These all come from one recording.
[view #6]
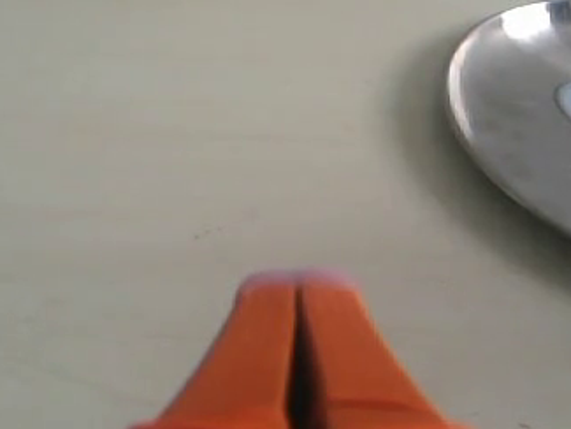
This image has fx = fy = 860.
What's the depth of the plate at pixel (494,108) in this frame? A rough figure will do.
around 46 cm
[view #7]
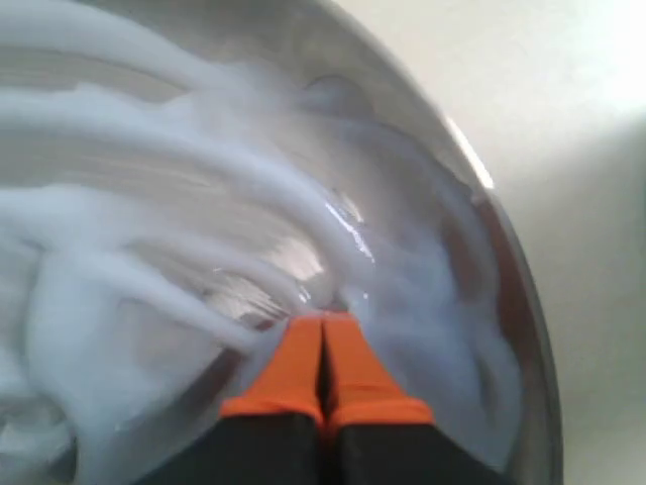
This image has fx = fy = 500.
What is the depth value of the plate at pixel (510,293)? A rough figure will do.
around 14 cm
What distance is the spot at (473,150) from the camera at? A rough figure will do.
around 15 cm
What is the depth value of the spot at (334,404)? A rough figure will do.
around 9 cm
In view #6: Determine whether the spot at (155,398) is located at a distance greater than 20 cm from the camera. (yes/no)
yes
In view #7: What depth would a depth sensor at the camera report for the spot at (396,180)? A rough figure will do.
around 14 cm
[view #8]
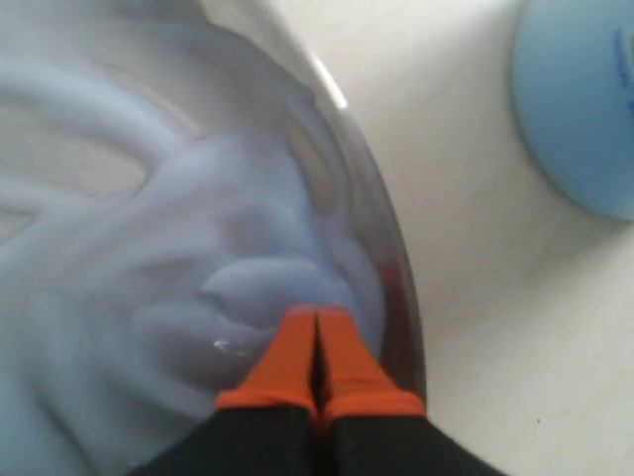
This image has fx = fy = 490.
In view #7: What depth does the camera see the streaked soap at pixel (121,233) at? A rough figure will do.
around 13 cm
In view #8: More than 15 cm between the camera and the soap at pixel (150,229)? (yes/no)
no
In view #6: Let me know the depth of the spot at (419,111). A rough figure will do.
around 46 cm
